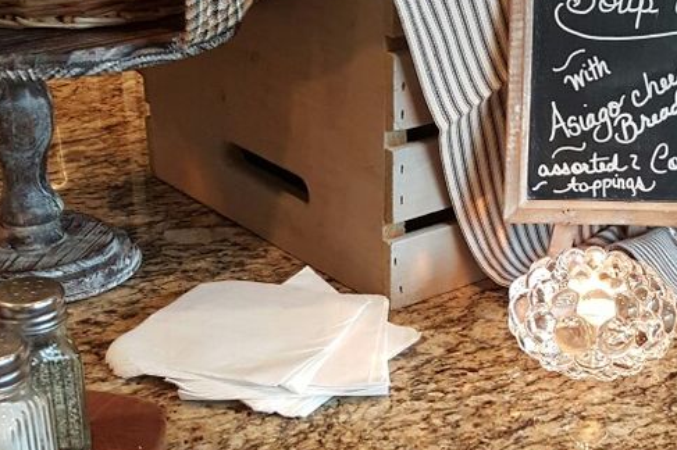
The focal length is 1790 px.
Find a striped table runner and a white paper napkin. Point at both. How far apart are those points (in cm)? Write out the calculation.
Striped table runner: pixel (473, 135), depth ~ 127.9 cm
White paper napkin: pixel (267, 343), depth ~ 119.4 cm
Difference across the image ~ 20.0 cm
Depth difference = 127.9 - 119.4 = 8.5 cm
Distance = sqrt(difference across the image**2 + depth difference**2) = sqrt(20.0**2 + 8.5**2) = 21.7 cm
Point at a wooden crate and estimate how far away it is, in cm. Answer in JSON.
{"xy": [317, 140], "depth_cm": 130.8}
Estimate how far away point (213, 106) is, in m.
1.419
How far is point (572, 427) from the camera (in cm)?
115.9
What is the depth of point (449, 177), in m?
1.274
